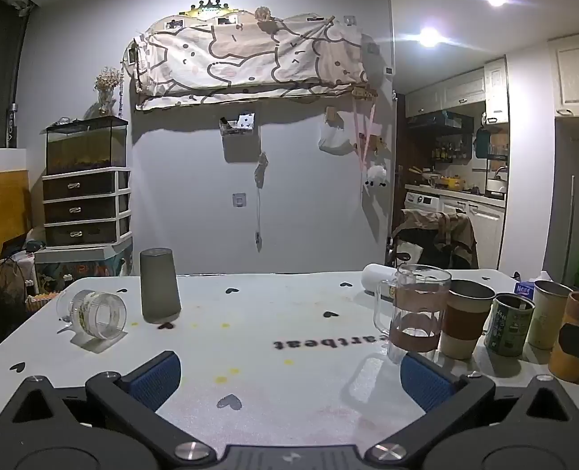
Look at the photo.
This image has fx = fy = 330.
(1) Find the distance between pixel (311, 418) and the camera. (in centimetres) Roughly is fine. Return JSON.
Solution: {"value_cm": 32}
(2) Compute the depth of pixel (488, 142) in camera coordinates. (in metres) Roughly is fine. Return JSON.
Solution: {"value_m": 2.62}
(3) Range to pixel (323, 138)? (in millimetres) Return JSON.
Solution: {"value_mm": 1359}
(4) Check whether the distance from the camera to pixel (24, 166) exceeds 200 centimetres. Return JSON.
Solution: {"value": false}
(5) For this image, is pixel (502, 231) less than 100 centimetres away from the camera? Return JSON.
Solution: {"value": false}
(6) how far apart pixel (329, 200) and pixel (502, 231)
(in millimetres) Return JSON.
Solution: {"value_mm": 1409}
